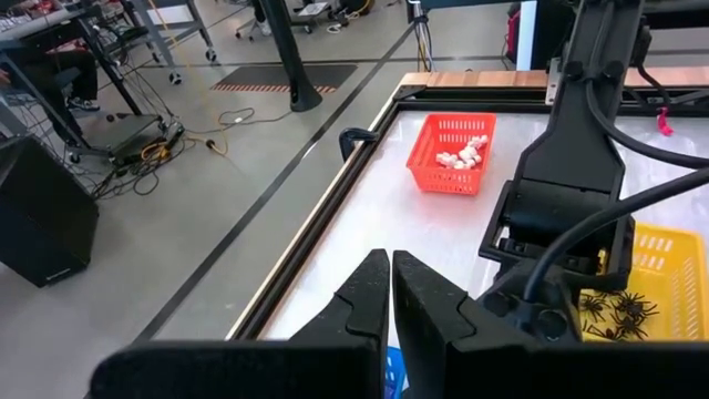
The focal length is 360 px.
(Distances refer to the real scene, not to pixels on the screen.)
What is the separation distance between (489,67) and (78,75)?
3.132 metres

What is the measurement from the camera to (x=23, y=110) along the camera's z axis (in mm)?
2577

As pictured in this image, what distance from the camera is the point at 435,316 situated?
0.067 meters

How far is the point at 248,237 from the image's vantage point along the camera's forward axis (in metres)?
1.896

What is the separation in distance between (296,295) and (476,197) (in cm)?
29.6

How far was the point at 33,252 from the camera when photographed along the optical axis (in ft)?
5.910

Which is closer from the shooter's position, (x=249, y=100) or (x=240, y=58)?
(x=249, y=100)

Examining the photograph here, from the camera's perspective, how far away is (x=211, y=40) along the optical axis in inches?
188.48

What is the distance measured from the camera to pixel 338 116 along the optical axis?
2.699m

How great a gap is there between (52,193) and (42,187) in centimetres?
6.7

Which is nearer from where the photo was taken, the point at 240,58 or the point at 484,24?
the point at 484,24

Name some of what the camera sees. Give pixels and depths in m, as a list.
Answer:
- orange basket [453, 154]: 0.594 m

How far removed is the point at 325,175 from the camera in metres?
2.161

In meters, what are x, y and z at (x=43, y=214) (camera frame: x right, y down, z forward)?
(-1.624, 0.057, 1.836)

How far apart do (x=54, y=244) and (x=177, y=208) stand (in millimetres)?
622

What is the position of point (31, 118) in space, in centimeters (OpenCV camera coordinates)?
(-243.5, -63.8, 265.1)

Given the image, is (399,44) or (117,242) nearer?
(117,242)

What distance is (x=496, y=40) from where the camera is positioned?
3.151 meters
